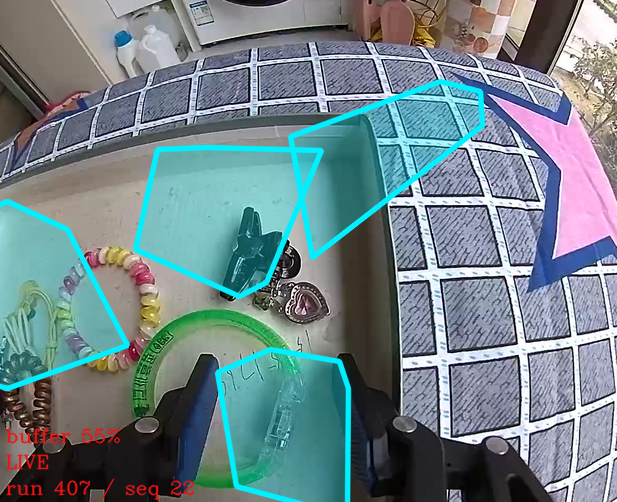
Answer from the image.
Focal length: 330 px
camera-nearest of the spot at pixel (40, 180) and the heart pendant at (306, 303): the heart pendant at (306, 303)
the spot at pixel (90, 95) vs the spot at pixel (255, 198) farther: the spot at pixel (90, 95)
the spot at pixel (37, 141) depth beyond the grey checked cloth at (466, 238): 5.5 cm
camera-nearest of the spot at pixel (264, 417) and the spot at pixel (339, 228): the spot at pixel (264, 417)
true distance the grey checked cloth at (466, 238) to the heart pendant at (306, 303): 8.9 cm
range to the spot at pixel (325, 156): 16.6 cm
